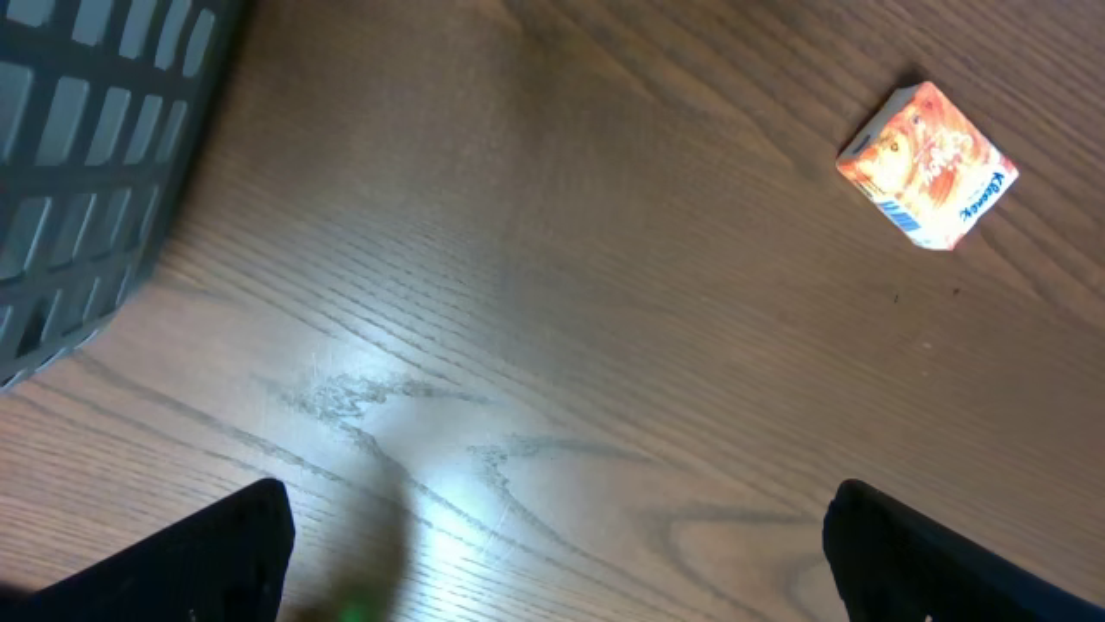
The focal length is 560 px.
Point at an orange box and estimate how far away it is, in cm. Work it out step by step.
Pixel: (922, 163)
Opposite edges: (874, 115), (978, 217)
Apparent size = sqrt((978 - 874)^2 + (217 - 115)^2) = 146 px
Actual size: about 7.4 cm
Distance from the camera = focal length * actual size / apparent size = 560 * 7.4 / 146 = 28.4 cm
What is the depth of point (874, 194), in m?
0.289
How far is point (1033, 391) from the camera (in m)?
0.352
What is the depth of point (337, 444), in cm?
30.5
